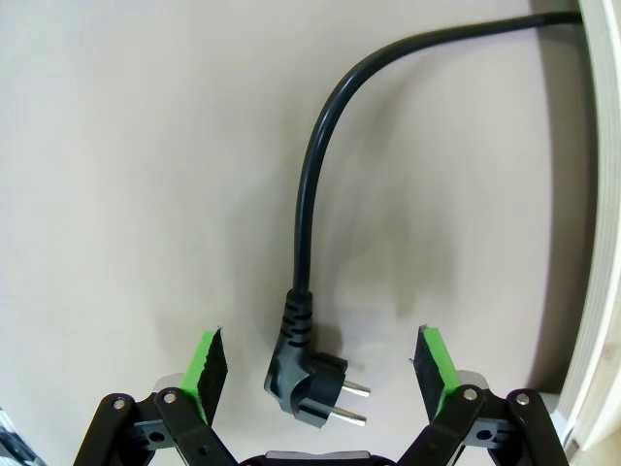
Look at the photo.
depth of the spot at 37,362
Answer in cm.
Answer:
16.5cm.
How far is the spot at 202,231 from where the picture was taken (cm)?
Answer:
14.8cm.
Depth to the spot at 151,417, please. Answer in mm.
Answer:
88mm.
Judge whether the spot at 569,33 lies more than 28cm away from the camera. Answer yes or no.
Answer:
No.
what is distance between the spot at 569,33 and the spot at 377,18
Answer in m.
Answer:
0.112m.
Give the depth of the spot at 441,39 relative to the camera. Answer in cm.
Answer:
12.4cm.
